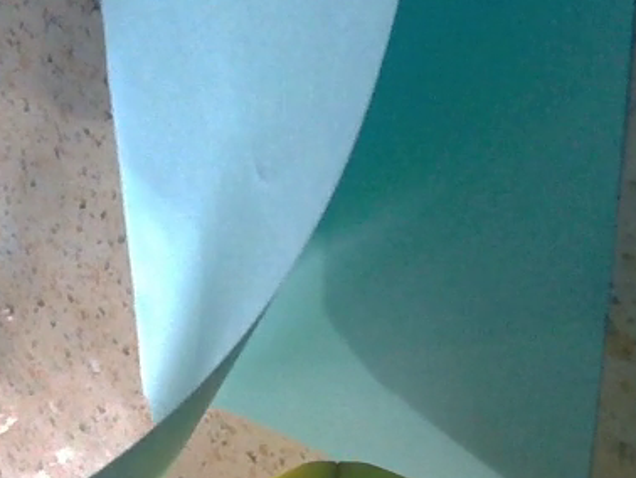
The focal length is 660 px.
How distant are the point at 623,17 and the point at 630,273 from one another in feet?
0.096

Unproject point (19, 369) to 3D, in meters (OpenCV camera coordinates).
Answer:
(-0.101, 0.044, 0.223)

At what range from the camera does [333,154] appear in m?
0.104

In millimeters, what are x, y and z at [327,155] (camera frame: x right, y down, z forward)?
(2, -13, 105)

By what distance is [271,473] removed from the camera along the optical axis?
0.450 feet

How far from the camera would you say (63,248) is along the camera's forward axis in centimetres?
17.7

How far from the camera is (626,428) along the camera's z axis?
0.082m

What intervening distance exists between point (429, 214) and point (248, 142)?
0.125ft

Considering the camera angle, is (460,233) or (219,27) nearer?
(460,233)

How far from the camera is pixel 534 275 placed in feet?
0.282

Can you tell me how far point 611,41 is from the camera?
0.073 meters

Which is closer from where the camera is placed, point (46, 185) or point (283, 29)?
point (283, 29)

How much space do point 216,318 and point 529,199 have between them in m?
0.072

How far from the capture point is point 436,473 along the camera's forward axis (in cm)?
10.6

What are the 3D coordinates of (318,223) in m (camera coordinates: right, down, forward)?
(0.000, -0.003, 0.110)

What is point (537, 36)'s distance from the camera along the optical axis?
7.9cm

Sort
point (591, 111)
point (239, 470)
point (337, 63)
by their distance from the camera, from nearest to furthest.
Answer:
point (591, 111)
point (337, 63)
point (239, 470)

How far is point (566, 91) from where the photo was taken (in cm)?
7.8

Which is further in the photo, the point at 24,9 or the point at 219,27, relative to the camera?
the point at 24,9

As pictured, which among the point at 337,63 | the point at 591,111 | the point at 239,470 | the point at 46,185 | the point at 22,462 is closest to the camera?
the point at 591,111

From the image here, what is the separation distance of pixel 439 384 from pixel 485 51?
49 millimetres

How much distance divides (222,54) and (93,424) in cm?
12.6
